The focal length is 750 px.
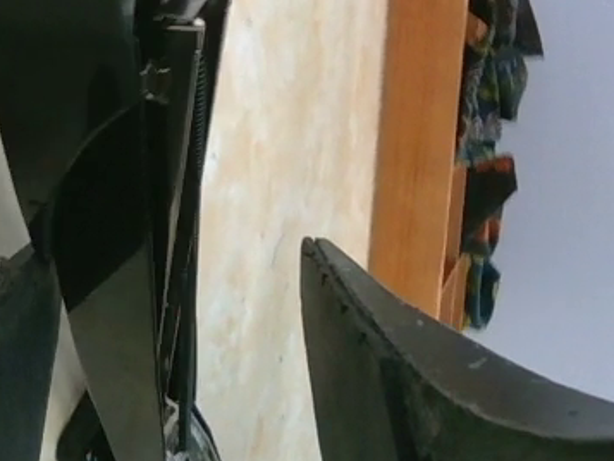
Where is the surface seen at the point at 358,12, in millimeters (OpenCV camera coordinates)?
(28, -123, 421)

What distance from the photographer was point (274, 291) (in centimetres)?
34.0

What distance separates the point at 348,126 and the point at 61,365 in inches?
10.88

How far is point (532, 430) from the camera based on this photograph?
5.5 centimetres

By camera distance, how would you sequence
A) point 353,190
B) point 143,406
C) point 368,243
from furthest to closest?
point 368,243 → point 353,190 → point 143,406

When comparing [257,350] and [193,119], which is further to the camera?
[257,350]

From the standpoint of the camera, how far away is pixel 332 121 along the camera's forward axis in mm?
397

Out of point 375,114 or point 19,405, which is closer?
point 19,405

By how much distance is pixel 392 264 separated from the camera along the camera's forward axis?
525mm

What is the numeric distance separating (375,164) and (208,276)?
10.37 inches

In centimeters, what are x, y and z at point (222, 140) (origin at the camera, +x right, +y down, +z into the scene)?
(-3.0, -3.2, 26.3)

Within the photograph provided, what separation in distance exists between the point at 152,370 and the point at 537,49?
615 millimetres

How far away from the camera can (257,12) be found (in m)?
0.28

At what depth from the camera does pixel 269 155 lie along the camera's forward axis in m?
0.31

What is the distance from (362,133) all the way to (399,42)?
0.249ft

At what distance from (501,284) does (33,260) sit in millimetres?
719

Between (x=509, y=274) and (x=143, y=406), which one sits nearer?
(x=143, y=406)

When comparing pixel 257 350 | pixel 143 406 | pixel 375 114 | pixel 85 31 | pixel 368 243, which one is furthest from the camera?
pixel 368 243

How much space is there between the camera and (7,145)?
103mm

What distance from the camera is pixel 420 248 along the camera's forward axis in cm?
51.7

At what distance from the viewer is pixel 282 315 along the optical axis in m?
0.36

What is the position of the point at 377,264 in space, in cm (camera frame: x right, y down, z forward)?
(4.6, 2.2, 52.8)

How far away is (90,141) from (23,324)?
0.03 meters
